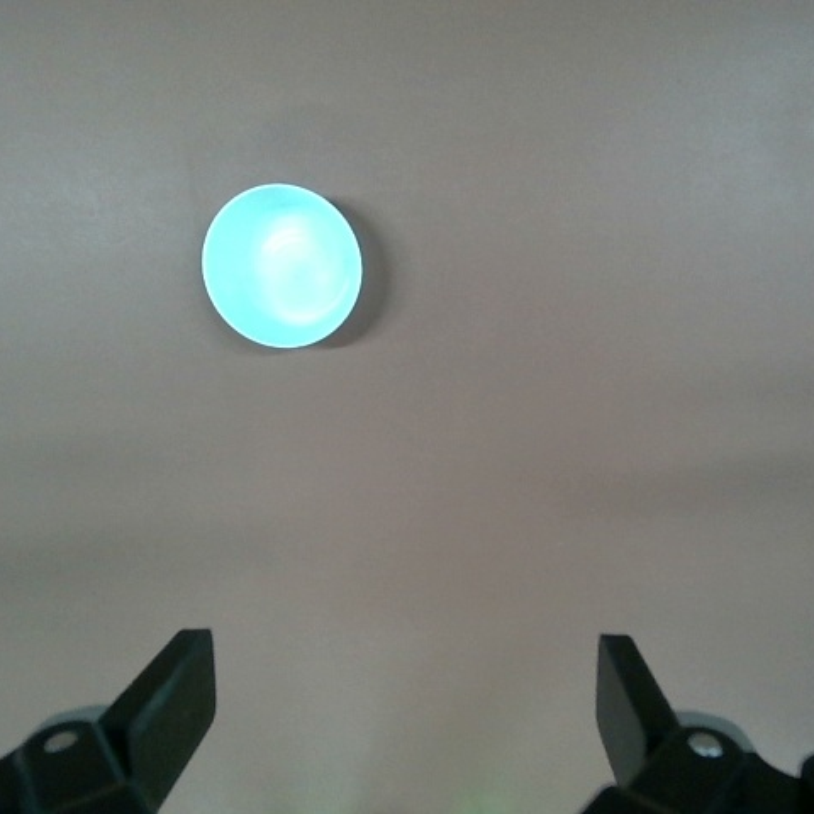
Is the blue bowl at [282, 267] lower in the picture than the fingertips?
No.
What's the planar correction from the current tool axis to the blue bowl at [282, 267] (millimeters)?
Left 125 mm, then up 131 mm.
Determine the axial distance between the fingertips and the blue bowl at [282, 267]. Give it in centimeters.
About 38.3 cm.
